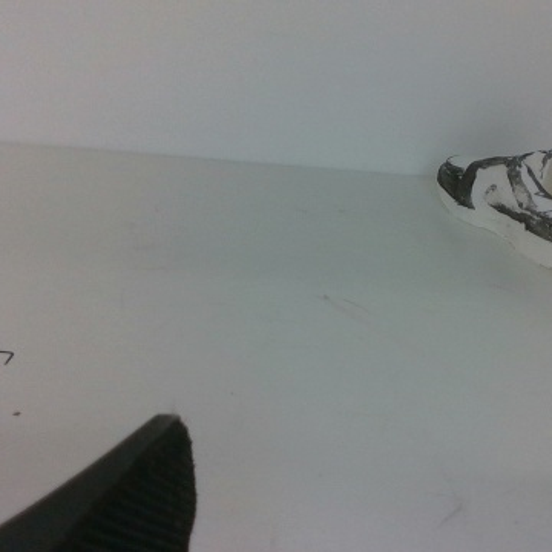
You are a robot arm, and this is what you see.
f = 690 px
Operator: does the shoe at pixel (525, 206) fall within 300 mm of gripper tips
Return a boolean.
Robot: false
